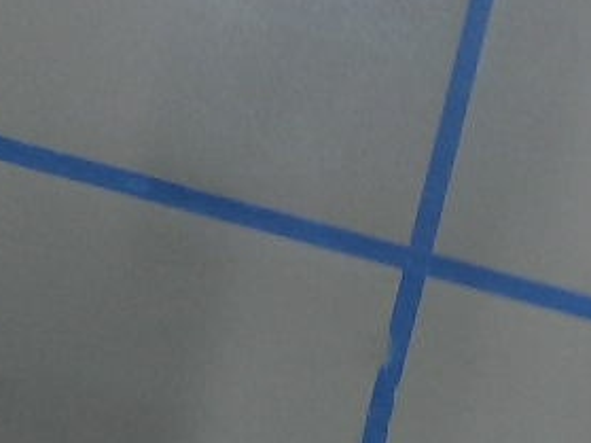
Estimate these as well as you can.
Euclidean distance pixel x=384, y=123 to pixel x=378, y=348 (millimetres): 96
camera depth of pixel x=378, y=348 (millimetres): 405
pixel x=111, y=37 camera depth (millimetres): 419
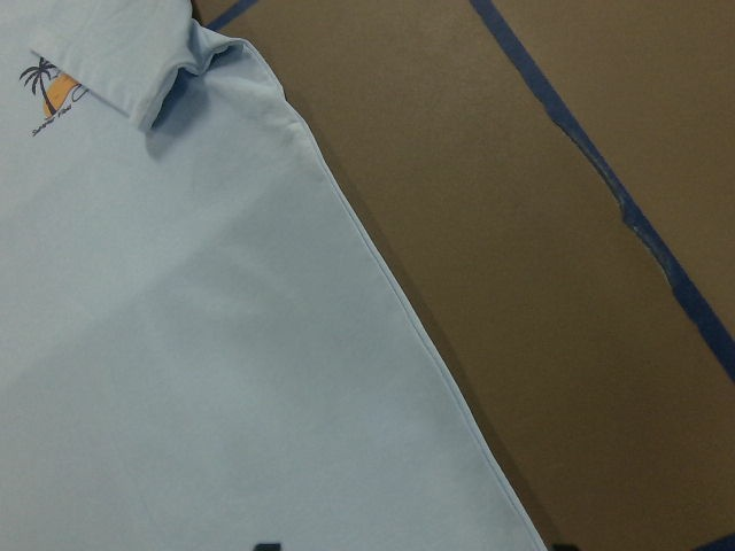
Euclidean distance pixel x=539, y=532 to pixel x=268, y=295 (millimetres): 186
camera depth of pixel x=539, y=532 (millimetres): 243
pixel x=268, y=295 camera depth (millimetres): 310
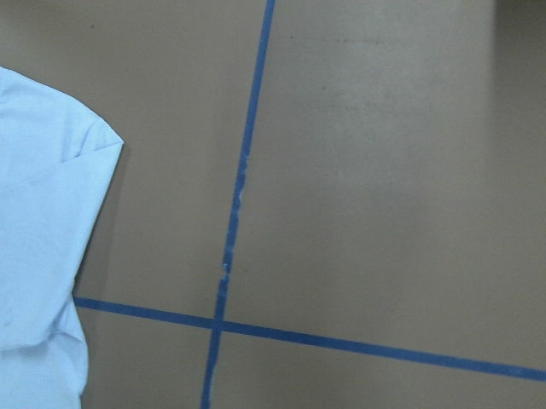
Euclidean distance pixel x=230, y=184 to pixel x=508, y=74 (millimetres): 314
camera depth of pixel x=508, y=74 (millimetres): 412
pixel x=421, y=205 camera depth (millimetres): 397
